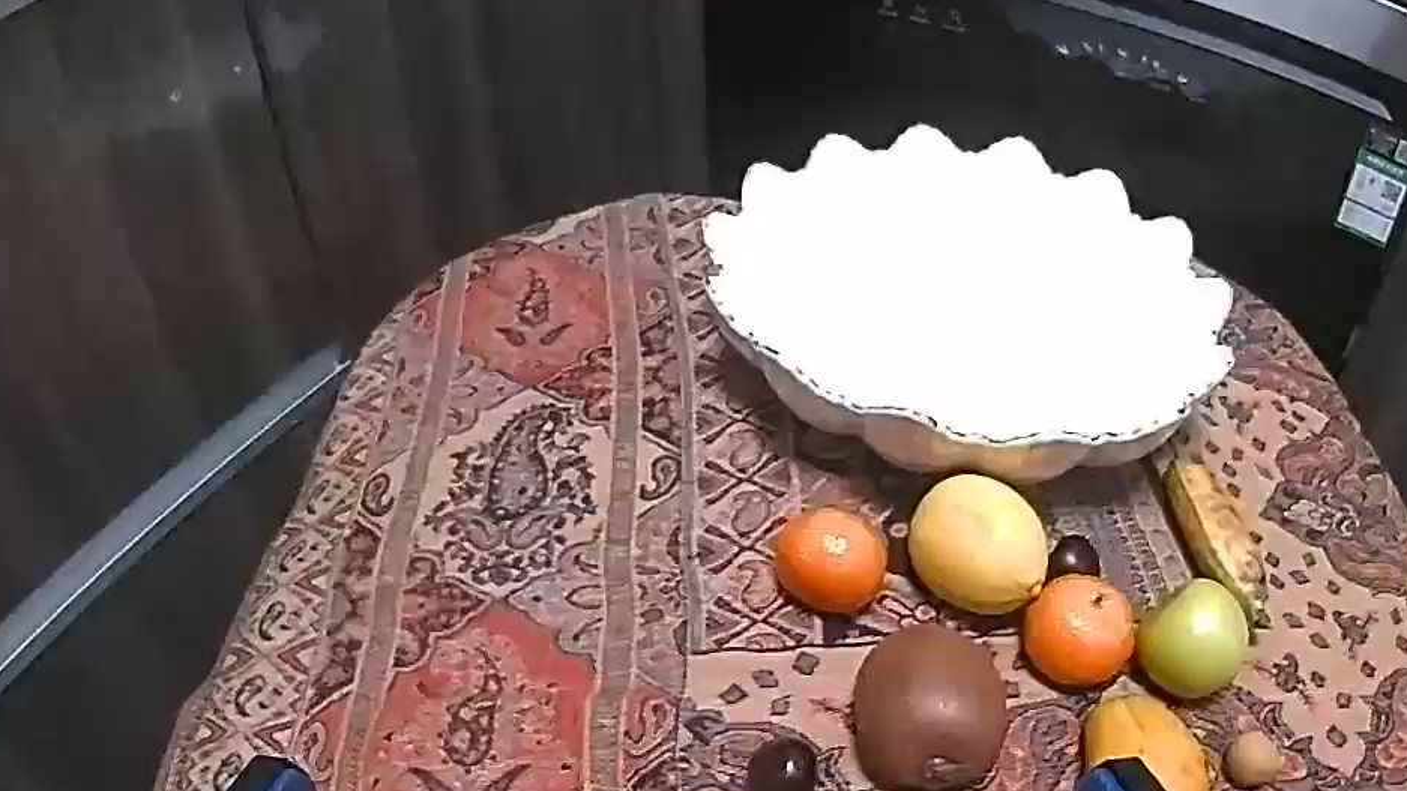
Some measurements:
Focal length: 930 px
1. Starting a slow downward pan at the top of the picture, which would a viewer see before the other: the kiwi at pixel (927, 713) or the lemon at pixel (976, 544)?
the lemon
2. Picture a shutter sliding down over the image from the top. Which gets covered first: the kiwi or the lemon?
the lemon
